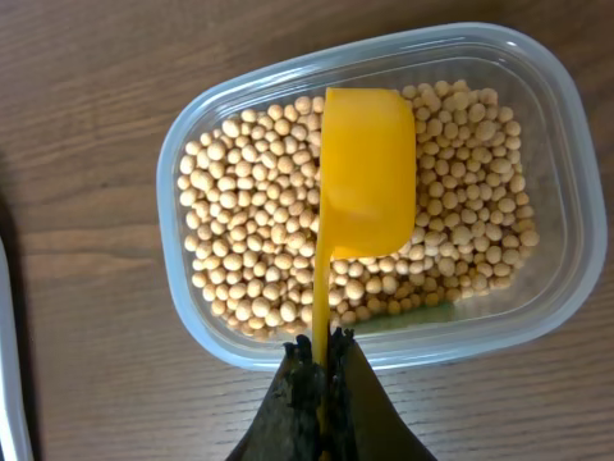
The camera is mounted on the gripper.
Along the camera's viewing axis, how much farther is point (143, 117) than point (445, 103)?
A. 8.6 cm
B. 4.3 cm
A

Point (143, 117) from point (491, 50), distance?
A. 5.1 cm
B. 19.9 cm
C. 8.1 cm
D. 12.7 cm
B

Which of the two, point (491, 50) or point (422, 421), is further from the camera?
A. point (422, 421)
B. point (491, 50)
A

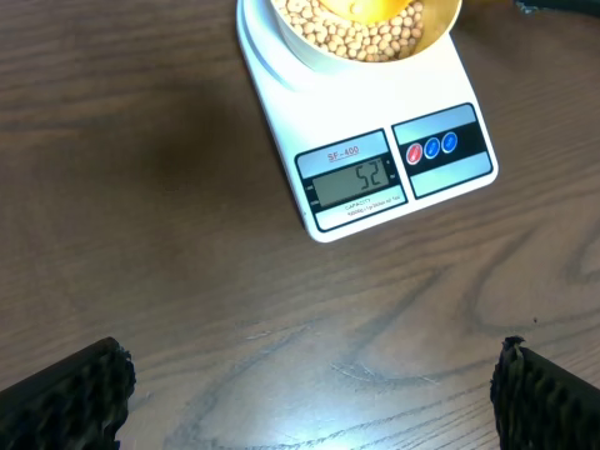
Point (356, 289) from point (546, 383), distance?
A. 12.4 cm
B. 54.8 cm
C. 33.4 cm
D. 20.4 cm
D

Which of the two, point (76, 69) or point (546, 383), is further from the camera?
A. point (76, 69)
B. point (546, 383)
A

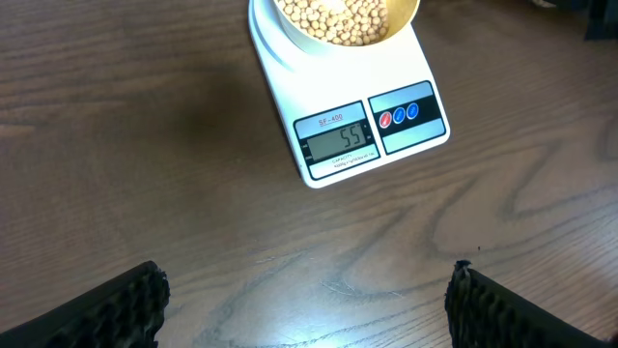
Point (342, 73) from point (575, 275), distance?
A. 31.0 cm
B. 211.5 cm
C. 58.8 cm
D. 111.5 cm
A

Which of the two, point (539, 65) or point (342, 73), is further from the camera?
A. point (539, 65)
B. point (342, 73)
A

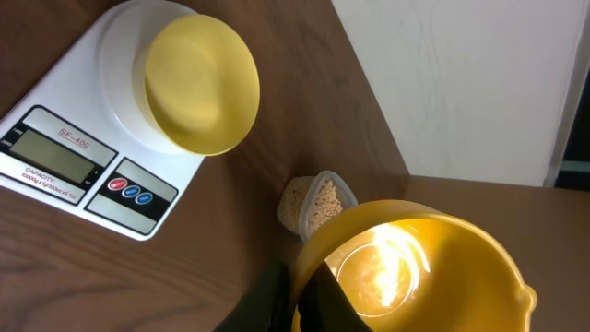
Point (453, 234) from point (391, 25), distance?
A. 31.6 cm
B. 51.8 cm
B

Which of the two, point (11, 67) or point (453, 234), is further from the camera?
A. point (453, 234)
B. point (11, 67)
B

